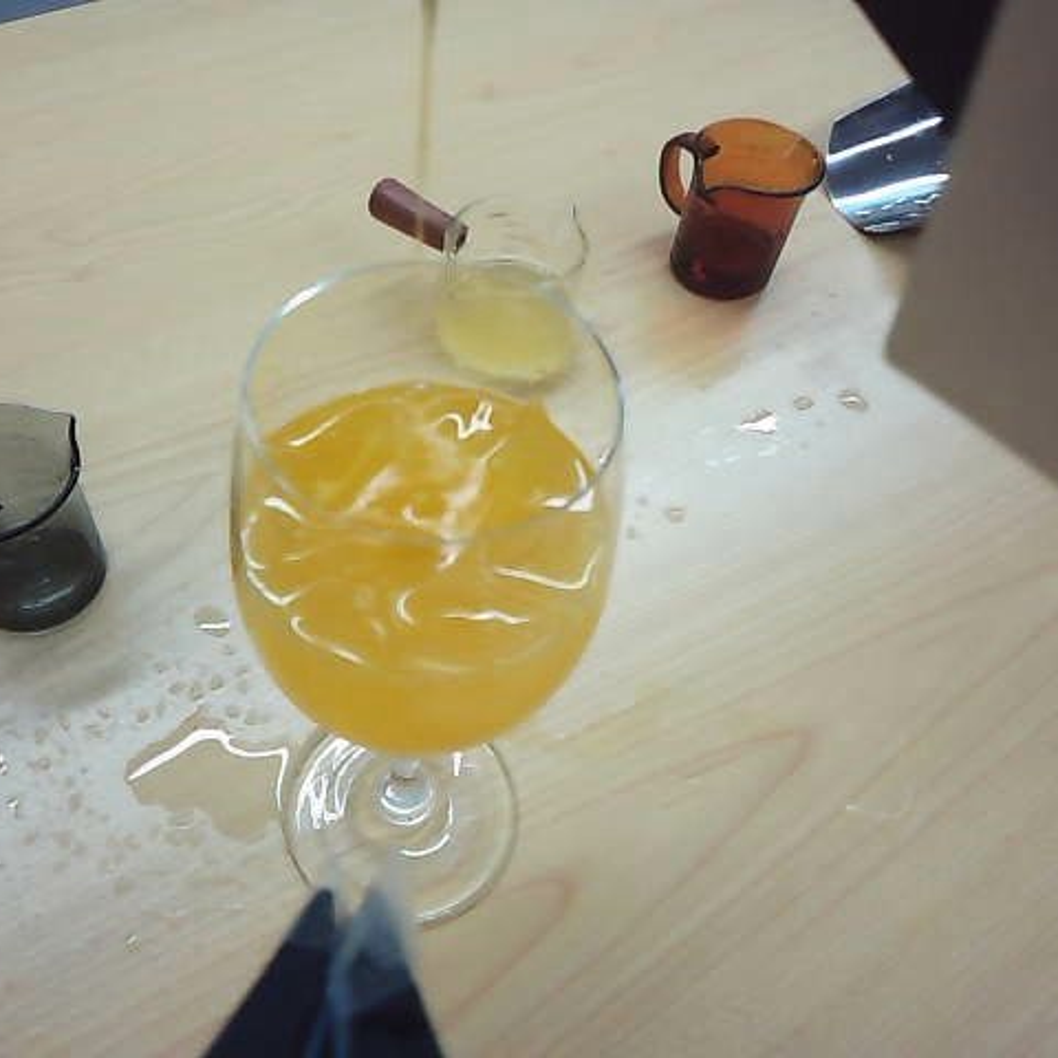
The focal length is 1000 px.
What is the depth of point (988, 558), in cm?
40.1
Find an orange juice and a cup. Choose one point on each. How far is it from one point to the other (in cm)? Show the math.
Orange juice: at (426, 571), depth ≈ 17.2 cm
Cup: at (754, 166), depth ≈ 45.3 cm
Difference in the image plane ≈ 22.4 cm
Depth difference = 45.3 − 17.2 = 28.1 cm
Distance = √(difference in the image plane² + depth difference²) = √(22.4² + 28.1²) = 35.9 cm
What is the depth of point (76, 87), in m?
0.56
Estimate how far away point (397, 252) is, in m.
0.49
